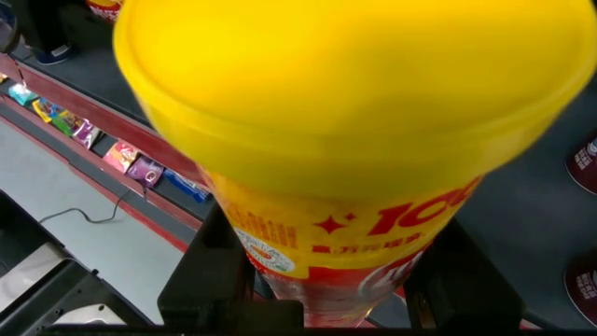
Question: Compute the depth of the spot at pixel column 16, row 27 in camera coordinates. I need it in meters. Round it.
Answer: about 0.44m

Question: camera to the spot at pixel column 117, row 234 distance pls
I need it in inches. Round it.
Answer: about 53in

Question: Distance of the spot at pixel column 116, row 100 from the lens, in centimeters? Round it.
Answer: about 43cm

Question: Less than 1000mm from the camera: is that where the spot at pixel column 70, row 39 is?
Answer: yep

